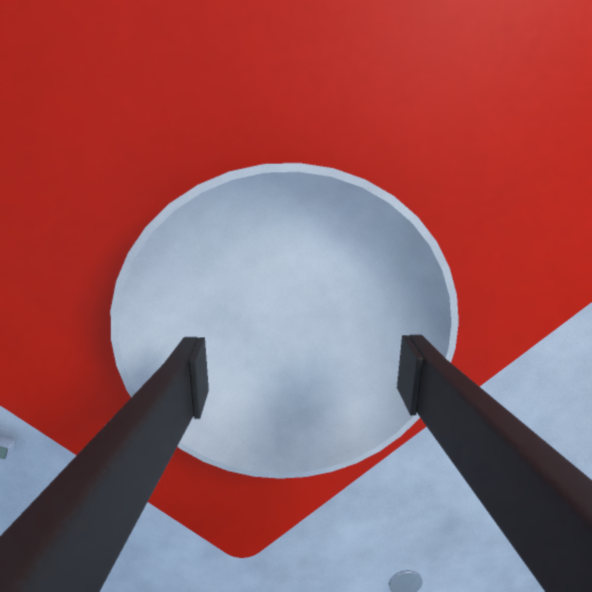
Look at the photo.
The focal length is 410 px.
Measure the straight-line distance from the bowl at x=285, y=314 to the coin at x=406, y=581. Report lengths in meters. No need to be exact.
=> 0.21m.
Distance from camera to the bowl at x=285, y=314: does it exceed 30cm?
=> No.
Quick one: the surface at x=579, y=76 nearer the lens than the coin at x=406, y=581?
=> Yes.
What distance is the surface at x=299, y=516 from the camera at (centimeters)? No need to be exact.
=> 25cm.
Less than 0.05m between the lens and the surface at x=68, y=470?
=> No.
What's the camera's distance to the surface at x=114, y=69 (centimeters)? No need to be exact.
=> 16cm.
